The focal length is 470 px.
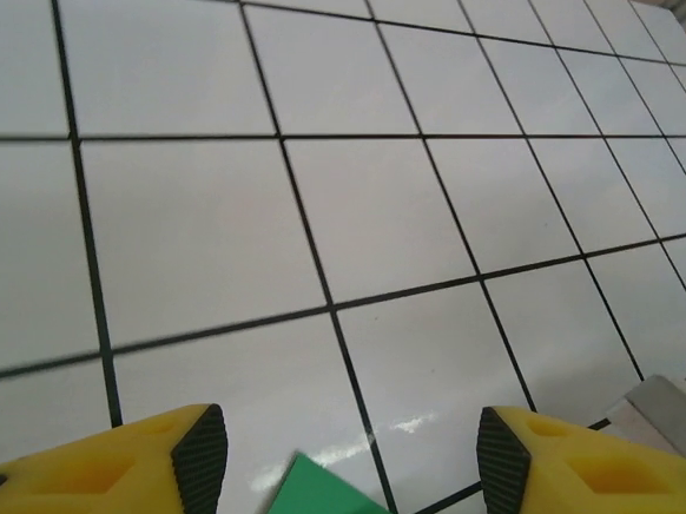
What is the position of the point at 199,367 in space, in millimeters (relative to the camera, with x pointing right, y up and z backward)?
(-59, -46, -193)

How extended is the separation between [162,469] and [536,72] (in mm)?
427

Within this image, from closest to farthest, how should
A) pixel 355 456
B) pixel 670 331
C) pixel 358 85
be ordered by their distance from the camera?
pixel 355 456 → pixel 358 85 → pixel 670 331

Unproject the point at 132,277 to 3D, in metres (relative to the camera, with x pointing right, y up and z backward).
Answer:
(-0.089, -0.009, -0.196)

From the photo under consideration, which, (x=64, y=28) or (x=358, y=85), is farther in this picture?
(x=358, y=85)

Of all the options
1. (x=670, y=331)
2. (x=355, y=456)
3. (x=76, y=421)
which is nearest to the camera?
(x=76, y=421)

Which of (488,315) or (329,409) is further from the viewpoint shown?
(488,315)

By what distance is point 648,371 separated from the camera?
30.3 cm

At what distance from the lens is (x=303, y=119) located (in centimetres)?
26.9

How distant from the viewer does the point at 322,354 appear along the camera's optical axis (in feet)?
0.712

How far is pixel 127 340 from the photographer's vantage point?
0.186 m

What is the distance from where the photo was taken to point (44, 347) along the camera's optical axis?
0.173 m

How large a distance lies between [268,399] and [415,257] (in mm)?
113

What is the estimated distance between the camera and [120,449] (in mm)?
72

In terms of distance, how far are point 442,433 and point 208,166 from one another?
0.174m

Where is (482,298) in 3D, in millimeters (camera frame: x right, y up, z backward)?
(81, -24, -270)

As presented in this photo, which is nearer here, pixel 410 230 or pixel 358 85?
pixel 410 230

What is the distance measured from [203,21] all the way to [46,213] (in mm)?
147

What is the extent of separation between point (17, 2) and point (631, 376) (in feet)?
1.320

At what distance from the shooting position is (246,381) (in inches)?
7.80

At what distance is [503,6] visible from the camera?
16.55 inches

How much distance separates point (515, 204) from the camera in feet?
1.035

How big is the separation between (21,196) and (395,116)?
0.211 metres
